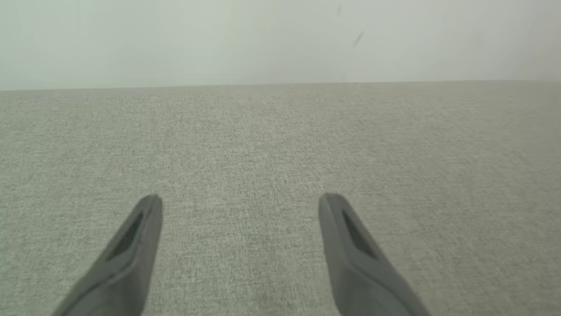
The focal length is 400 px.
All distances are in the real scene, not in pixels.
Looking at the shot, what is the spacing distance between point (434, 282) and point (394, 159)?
0.324 ft

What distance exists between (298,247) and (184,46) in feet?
1.272

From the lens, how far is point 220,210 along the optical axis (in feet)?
0.646

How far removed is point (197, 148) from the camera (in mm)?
248

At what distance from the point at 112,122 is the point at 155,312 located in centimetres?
17.3

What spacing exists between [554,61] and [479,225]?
0.555 meters

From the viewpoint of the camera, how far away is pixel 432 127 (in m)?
0.305

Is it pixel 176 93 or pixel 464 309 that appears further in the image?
pixel 176 93

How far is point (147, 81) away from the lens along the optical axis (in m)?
0.507

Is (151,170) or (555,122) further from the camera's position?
(555,122)

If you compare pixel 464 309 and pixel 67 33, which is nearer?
pixel 464 309

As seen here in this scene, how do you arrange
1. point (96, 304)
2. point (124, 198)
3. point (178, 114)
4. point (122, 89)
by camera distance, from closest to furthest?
point (96, 304)
point (124, 198)
point (178, 114)
point (122, 89)

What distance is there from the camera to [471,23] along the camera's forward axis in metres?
0.575

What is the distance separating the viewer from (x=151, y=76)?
50.7cm

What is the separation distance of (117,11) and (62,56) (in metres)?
0.089

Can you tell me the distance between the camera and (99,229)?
0.177 m

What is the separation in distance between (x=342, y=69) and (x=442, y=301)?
1.442 feet

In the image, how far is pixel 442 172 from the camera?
0.249 m

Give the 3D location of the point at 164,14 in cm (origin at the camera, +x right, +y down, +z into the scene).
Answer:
(-14.0, -17.3, 47.5)

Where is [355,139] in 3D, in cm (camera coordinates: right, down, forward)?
(5.0, -1.2, 27.5)

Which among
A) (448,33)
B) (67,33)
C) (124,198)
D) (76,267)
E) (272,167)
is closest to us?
(76,267)

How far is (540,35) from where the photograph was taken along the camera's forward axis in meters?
0.608

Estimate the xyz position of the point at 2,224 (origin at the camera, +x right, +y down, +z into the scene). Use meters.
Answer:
(-0.137, 0.032, 0.175)
